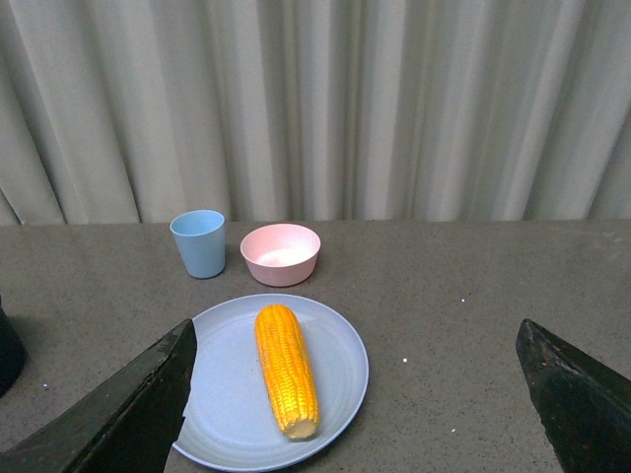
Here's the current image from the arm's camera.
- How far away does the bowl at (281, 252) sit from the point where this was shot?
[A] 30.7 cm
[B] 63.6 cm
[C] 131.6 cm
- B
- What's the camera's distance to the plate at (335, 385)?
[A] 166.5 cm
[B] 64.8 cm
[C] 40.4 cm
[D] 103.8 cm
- C
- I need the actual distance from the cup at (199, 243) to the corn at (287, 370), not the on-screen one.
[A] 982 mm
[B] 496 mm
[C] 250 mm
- C
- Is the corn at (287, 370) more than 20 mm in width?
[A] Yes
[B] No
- A
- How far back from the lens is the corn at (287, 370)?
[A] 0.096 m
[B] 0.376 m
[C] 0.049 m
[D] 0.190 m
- B
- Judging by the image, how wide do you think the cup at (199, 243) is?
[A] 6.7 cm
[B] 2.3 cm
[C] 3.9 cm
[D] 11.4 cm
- A
